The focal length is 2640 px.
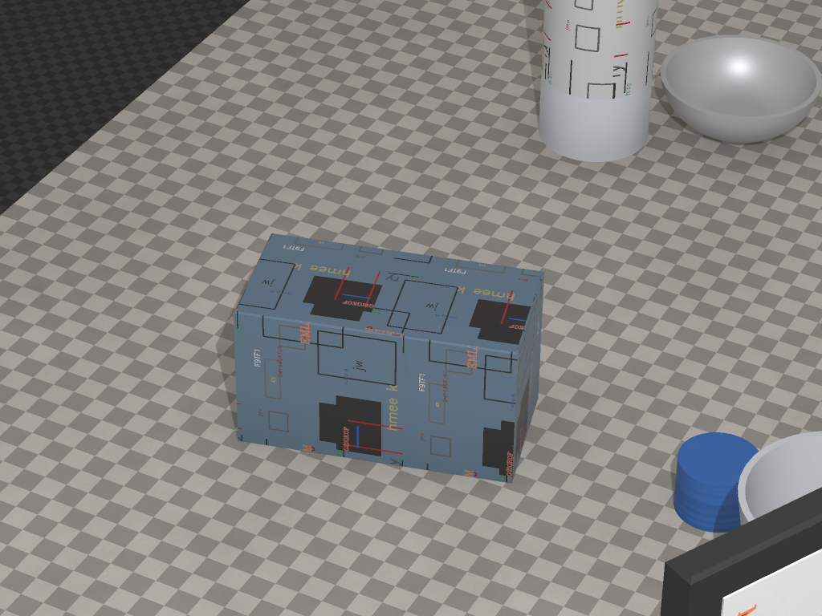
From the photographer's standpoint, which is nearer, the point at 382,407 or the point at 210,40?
the point at 382,407

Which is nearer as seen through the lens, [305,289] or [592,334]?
[305,289]

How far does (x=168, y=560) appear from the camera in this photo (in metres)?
1.17

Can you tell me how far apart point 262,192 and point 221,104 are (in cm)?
9.1

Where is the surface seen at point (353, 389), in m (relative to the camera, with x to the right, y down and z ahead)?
(-0.026, 0.037, 1.199)

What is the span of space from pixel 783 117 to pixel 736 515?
1.003ft

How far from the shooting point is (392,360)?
3.885 feet

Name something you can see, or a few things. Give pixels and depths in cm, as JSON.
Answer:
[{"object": "bowl", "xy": [740, 87], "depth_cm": 147.7}]

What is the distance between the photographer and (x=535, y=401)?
1254 mm

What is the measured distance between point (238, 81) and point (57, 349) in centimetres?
26.0

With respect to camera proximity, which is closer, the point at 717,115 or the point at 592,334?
the point at 592,334

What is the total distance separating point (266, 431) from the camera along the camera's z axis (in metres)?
1.23

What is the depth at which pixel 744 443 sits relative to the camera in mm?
1193

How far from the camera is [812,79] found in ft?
4.75

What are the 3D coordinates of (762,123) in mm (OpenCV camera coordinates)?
(187, -98, 1410)

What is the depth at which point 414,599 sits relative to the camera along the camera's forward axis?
3.769 ft

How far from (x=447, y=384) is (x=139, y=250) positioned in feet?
0.79

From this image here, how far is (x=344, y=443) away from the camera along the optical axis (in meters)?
1.22
